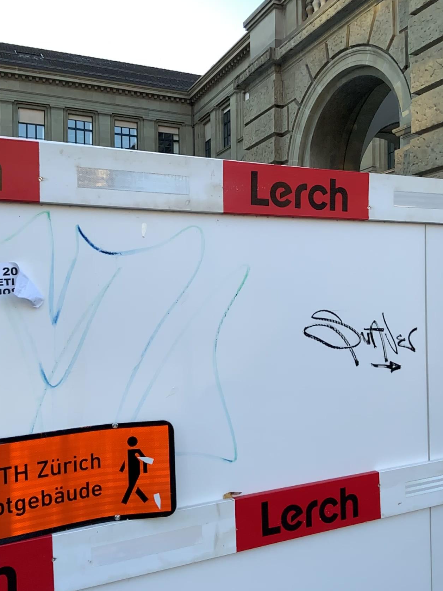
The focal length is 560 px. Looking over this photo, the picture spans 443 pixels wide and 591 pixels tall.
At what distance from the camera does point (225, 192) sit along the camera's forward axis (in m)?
1.59

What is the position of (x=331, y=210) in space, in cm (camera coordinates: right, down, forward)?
(34, -26, 174)

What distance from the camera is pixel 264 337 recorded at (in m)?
1.66

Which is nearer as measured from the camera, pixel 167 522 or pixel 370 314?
pixel 167 522

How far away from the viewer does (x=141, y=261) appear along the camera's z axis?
1.49m

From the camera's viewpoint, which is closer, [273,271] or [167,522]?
[167,522]

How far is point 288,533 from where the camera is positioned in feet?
5.43

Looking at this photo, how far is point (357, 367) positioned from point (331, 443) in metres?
0.25

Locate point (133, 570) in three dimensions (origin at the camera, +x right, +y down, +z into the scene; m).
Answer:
(-0.23, 0.71, 1.45)

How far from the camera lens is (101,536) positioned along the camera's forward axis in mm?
1421

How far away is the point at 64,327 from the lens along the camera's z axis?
55.9 inches

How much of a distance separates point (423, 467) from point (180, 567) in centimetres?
88

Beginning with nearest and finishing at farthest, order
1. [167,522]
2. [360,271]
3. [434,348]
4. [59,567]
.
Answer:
[59,567] → [167,522] → [360,271] → [434,348]

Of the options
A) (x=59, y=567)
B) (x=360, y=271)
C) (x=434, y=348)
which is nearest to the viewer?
(x=59, y=567)

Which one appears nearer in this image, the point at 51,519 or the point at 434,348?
the point at 51,519

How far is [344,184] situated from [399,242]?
11.8 inches

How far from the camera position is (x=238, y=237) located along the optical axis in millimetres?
1613

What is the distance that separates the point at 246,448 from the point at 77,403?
1.65 ft

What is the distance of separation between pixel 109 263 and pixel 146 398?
0.37 meters

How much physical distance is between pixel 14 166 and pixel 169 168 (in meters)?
0.40

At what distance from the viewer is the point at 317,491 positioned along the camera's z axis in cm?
169

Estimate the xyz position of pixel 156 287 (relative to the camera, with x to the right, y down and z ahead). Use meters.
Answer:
(-0.17, -0.02, 1.51)

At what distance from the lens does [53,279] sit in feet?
4.62
